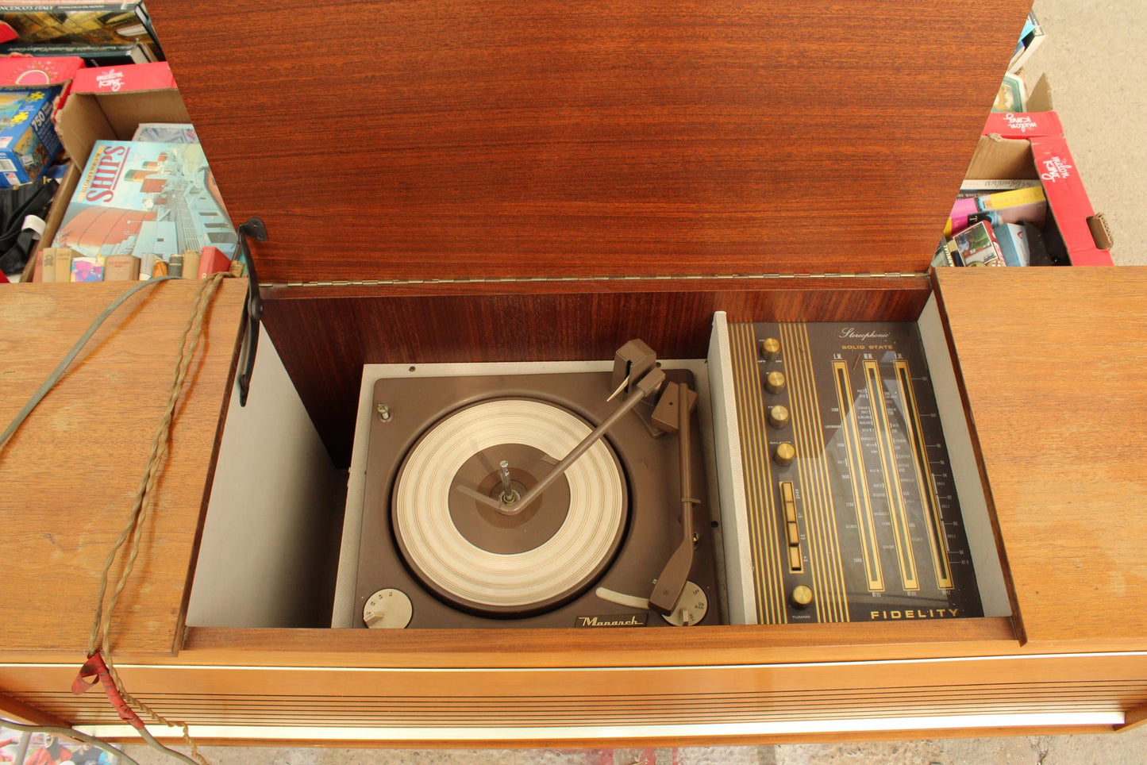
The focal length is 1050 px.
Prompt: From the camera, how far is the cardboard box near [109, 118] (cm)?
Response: 140.2

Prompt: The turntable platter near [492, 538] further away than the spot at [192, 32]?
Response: Yes

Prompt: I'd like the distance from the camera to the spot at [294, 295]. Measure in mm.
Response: 991

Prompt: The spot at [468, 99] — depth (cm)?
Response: 86.4

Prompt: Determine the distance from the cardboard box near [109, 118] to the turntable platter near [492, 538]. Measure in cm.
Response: 85.1

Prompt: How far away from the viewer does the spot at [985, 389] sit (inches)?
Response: 35.8

